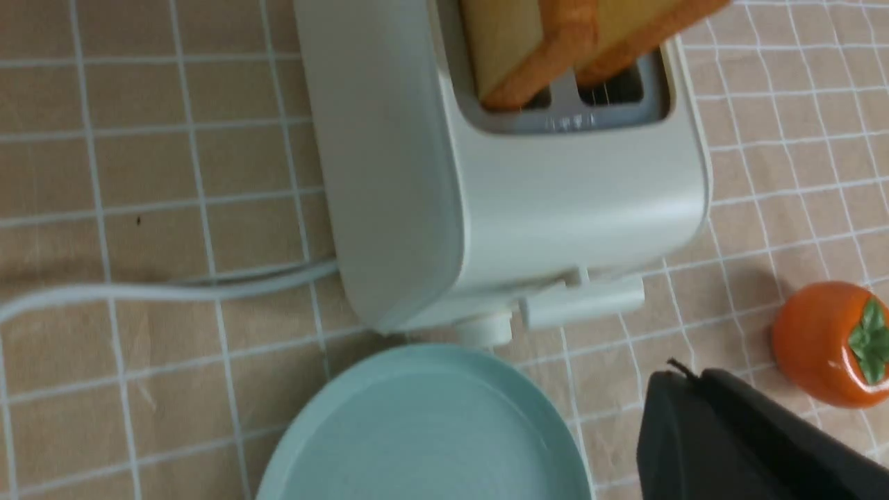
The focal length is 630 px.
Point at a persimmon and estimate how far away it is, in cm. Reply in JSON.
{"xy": [828, 328], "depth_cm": 39.3}
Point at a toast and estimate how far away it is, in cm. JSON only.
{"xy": [646, 21], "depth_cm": 19.1}
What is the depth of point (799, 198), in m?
0.48
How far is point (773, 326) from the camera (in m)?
0.44
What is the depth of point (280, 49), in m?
0.36
